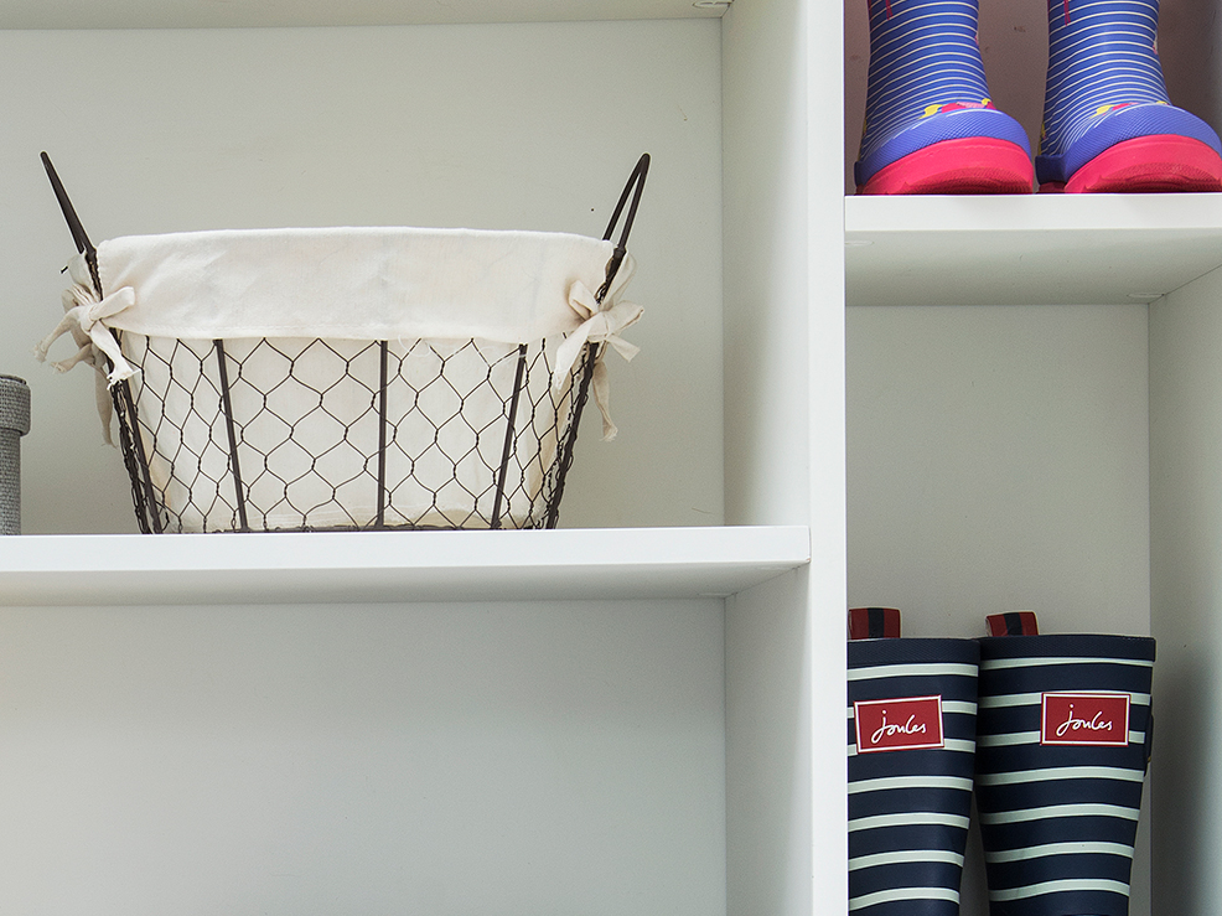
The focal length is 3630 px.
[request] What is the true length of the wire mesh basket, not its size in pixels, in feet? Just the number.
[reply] 1.1
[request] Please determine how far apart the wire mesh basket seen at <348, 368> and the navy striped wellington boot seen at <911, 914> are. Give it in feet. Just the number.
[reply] 1.5
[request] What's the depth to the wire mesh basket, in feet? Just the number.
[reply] 6.7
